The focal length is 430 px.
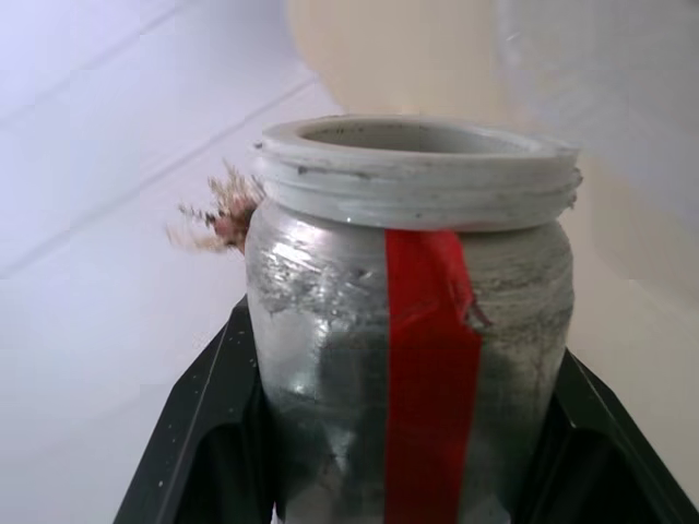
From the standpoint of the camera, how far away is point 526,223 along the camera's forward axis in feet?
0.187

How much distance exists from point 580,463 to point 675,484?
0.011 m

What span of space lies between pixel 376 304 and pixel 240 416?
24mm

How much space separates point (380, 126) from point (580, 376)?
0.052 meters

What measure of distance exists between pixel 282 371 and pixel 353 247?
0.020m

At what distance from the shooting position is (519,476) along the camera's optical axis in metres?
0.064

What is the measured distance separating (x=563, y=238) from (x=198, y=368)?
57mm

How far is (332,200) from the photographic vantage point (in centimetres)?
5.4

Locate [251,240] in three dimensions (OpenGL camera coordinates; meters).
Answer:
(-0.014, 0.003, -0.062)

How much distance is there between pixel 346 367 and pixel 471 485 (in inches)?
1.01

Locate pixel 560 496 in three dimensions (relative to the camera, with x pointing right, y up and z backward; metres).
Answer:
(0.031, -0.035, -0.063)

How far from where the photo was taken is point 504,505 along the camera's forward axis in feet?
0.212

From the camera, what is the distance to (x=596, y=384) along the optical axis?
6.6 cm

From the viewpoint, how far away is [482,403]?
0.056m

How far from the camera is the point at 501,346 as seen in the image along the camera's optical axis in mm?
55

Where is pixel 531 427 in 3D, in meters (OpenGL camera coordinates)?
(0.026, -0.024, -0.061)

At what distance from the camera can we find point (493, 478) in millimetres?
61

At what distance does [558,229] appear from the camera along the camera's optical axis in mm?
62
